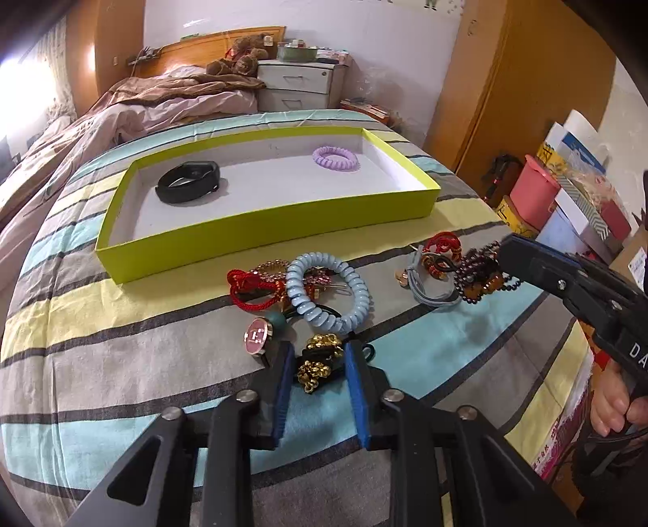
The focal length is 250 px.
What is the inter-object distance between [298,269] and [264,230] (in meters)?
0.042

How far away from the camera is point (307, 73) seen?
89.3 cm

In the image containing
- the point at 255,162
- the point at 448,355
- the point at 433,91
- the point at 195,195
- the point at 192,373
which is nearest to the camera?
the point at 192,373

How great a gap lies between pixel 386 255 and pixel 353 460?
5.51 inches

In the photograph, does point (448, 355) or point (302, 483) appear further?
point (448, 355)

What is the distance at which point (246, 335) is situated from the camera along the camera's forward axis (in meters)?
0.126

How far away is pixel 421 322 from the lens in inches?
5.87

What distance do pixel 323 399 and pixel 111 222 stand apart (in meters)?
0.195

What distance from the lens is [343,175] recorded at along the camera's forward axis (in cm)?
24.3

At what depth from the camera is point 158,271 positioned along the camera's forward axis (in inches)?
5.69

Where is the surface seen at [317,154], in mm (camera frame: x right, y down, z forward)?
(-4, -146, 255)

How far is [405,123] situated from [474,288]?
1709 millimetres

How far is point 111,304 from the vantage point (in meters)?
0.125

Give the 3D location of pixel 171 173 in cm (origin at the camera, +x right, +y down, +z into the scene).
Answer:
(-15.3, -11.3, 20.3)

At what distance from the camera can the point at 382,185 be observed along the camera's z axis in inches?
9.57

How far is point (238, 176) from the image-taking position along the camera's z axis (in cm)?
22.2

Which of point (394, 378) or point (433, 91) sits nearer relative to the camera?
point (394, 378)

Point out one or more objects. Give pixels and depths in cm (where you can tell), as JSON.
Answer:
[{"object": "light-blue coil tie", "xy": [328, 298]}, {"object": "purple coil hair tie", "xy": [336, 158]}, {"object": "lime-green tray", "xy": [267, 227], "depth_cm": 15.7}, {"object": "pink-faced watch", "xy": [255, 339], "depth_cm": 12.2}, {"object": "gold-and-black hair tie", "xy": [319, 361]}, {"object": "black wristband", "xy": [188, 187], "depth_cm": 18.1}]
